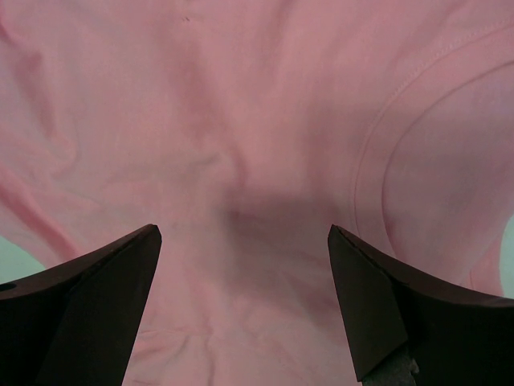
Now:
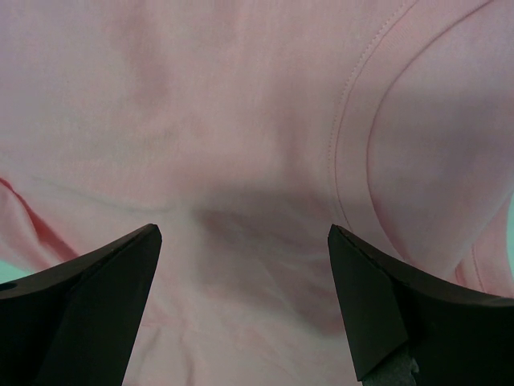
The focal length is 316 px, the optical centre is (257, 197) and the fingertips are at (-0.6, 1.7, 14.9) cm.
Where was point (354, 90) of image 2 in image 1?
[384, 118]
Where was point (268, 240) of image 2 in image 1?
[287, 244]
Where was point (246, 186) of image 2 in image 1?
[269, 193]
